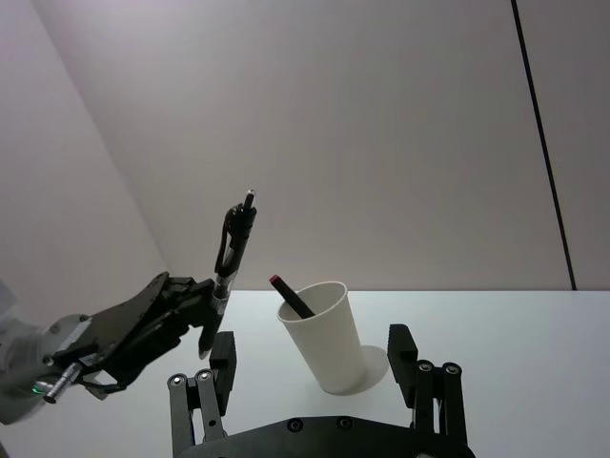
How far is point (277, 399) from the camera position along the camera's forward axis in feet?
1.583

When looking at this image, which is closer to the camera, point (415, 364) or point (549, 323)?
point (415, 364)

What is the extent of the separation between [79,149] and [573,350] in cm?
102.7

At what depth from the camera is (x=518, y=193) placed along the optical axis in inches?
17.78

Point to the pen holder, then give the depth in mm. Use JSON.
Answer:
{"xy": [324, 338], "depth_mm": 417}

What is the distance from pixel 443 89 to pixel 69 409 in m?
0.808

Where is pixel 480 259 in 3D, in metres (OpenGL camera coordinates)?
(0.246, -0.041, -0.518)

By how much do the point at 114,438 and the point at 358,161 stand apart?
0.543 metres

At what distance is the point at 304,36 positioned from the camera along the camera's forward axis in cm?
52.1

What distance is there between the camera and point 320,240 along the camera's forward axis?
0.678 metres

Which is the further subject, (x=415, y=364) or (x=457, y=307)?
(x=457, y=307)

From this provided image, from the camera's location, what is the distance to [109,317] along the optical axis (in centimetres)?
28.9

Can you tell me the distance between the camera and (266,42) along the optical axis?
1.833 feet

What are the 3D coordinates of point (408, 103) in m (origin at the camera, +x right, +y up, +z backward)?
(0.134, 0.161, -0.480)

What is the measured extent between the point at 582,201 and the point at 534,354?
178 mm

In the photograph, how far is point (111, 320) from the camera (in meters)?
0.282

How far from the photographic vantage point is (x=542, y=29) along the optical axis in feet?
1.207

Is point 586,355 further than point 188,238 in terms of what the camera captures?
No
